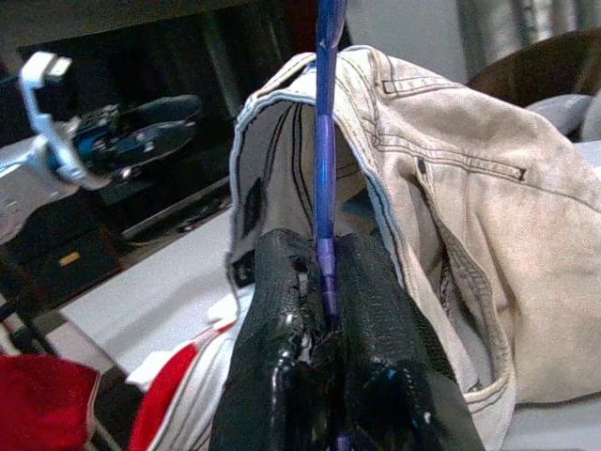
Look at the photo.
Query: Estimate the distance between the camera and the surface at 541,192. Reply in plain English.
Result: Roughly 25.0 centimeters from the viewpoint.
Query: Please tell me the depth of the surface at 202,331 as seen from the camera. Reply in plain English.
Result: 44.4 centimeters from the camera.
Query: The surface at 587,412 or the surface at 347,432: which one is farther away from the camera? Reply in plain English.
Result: the surface at 587,412
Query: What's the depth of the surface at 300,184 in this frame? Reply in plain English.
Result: Estimated at 24.1 centimeters.
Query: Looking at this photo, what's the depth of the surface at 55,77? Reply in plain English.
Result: 31.2 centimeters from the camera.
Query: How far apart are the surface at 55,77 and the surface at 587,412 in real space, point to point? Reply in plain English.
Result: The distance is about 44.1 centimeters.
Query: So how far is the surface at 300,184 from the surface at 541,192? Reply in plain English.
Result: Estimated: 15.9 centimeters.
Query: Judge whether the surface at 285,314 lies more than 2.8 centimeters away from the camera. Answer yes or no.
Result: Yes.
